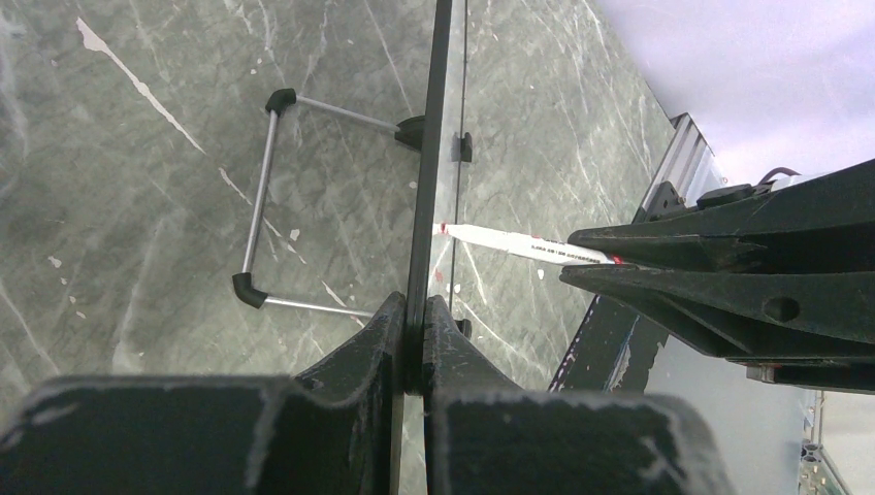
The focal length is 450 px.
* **side offset the white marker:** 51 mm right
* **end effector to the white marker axial:** 41 mm
